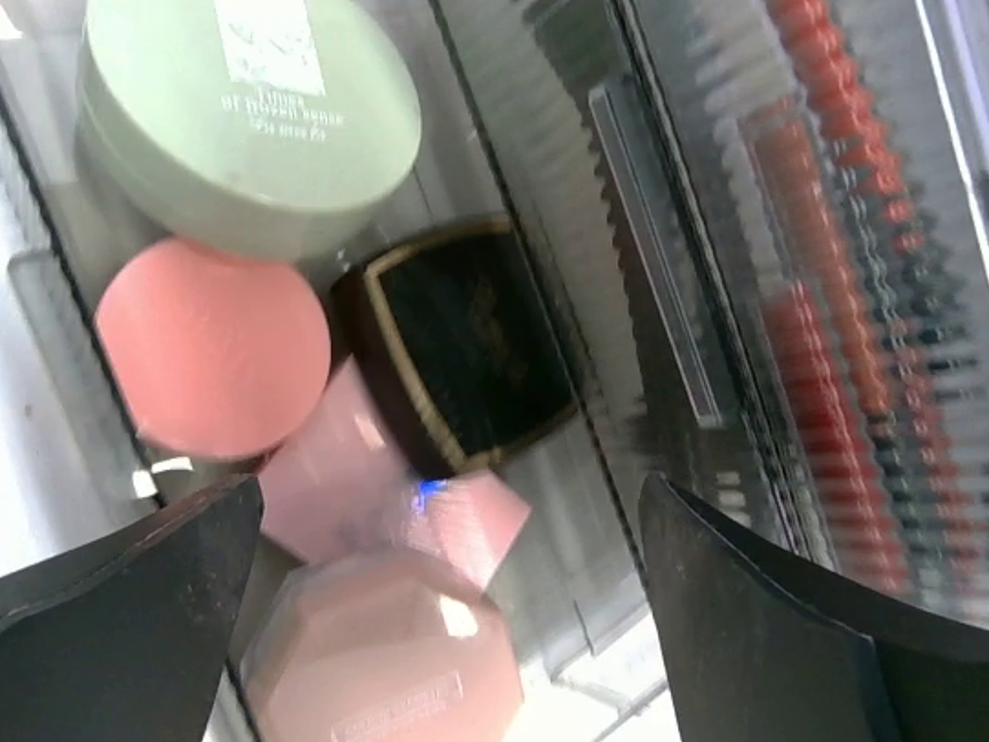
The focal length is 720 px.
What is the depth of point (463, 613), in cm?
17.0
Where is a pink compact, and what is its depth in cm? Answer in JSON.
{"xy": [382, 717], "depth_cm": 16.3}
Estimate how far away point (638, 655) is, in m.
0.26
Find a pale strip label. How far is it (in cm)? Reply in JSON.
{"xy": [269, 50], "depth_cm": 16.0}
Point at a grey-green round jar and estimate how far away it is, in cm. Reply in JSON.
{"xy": [249, 103], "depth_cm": 15.3}
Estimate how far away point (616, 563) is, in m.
0.26
